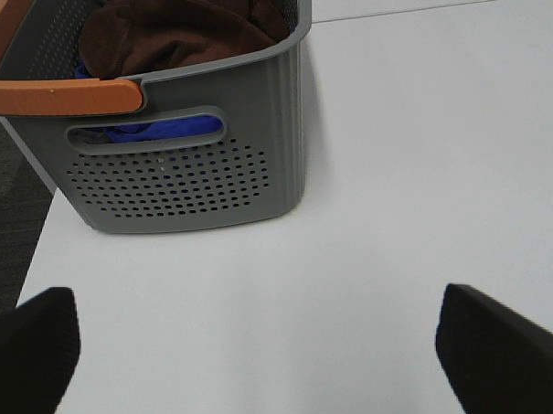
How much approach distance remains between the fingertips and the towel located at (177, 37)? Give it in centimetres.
41.0 cm
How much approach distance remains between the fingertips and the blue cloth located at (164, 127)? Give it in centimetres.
24.5 cm
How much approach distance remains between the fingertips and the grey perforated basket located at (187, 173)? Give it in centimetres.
26.3 cm
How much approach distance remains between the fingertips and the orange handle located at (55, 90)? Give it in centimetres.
21.0 cm
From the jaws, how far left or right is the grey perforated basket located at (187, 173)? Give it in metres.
left by 0.056 m
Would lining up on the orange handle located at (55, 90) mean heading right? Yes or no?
no
